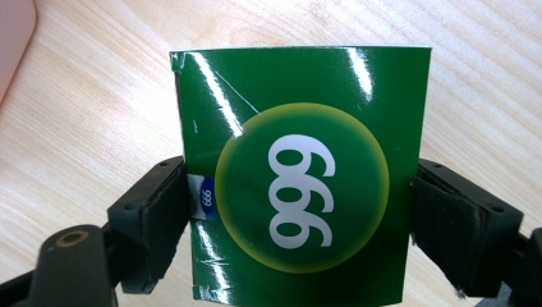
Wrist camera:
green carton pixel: x=301, y=96
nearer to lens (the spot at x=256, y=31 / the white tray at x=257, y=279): not in the image
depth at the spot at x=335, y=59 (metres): 0.074
